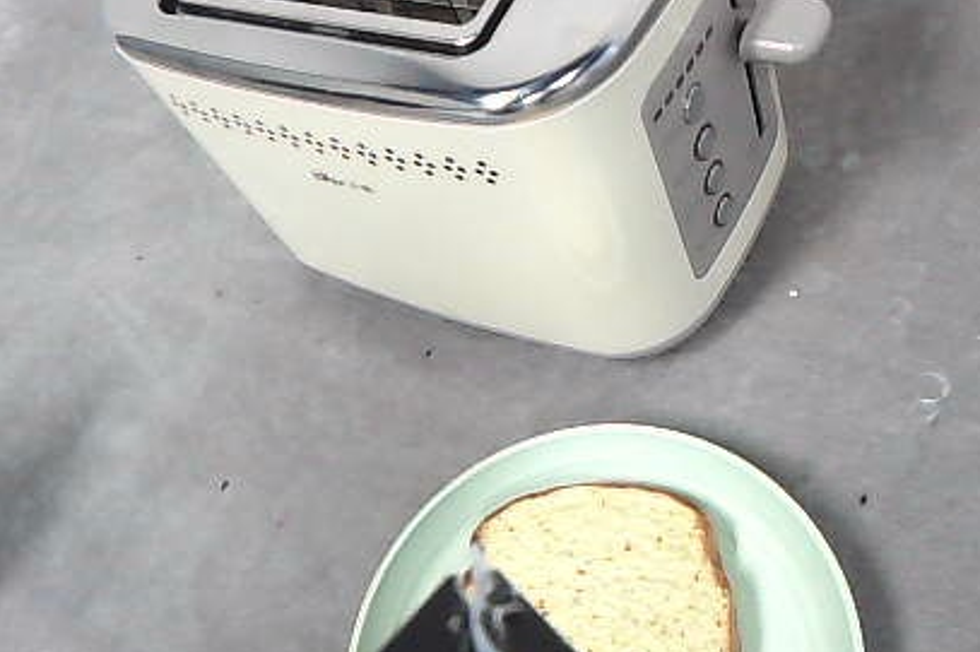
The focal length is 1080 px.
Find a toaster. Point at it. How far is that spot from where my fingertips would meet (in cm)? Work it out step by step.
Where the fingertips would meet: at (476, 603), depth ≈ 13.4 cm
Toaster: at (509, 126), depth ≈ 35.8 cm
Forward = object depth - fingertip depth = 35.8 - 13.4 = 22.4 cm
Right of the fingertips ≈ 1.1 cm
Down from the fingertips ≈ -11.4 cm
Straight-line distance = √(forward² + right² + down²) = √(22.4² + 1.1² + (-11.4)²) = 25.2 cm
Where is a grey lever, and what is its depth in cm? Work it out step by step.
Location: (786, 30)
Edge pixels: (748, 25), (827, 31)
Size in the image = √((827 - 748)² + (31 - 25)²) = 79 px
Actual size ≈ 2.8 cm
Distance from the camera = focal length × actual size / size in the image = 1080 × 2.8 / 79 = 38.3 cm
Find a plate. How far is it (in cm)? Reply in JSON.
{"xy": [803, 643], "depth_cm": 40.6}
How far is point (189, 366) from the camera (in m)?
0.601
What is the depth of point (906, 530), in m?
0.419
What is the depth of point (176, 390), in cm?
59.5
